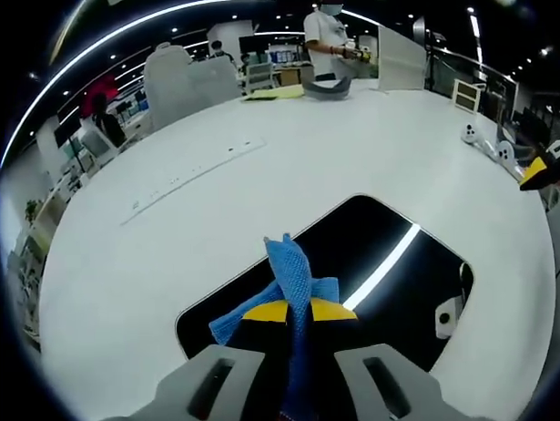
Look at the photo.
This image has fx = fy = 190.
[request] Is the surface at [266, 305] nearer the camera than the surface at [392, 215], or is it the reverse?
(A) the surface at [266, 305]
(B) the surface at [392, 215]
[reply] (A)
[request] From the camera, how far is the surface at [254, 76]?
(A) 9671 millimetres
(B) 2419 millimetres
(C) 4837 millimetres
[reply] (B)
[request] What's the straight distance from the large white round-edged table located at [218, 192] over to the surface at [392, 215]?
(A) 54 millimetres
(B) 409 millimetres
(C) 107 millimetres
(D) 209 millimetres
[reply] (D)
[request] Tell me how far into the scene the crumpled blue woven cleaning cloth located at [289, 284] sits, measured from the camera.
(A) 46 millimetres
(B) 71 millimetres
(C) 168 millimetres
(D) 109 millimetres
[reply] (D)
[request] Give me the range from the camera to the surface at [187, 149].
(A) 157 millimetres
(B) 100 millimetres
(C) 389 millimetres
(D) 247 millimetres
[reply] (C)
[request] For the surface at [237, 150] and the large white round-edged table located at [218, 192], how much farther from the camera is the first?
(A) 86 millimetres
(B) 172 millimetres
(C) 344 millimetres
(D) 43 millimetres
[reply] (A)
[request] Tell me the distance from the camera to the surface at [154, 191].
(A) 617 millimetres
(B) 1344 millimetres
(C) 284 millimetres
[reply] (C)
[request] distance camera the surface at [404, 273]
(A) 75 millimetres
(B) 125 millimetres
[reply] (B)
